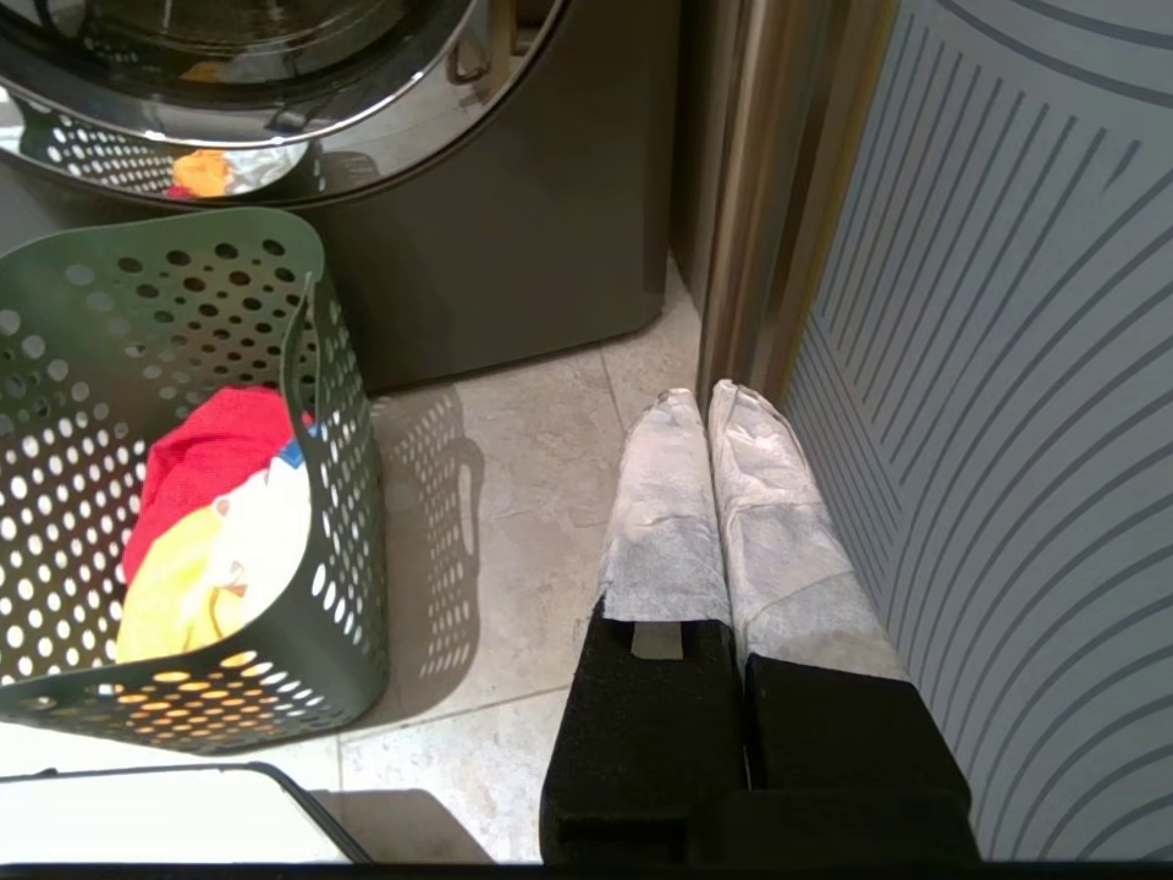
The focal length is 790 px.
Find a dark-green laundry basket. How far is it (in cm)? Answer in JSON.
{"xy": [37, 403], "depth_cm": 64.5}
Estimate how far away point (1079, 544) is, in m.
0.245
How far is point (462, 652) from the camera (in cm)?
75.3
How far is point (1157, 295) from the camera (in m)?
0.198
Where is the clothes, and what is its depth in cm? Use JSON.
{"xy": [209, 512], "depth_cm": 71.6}
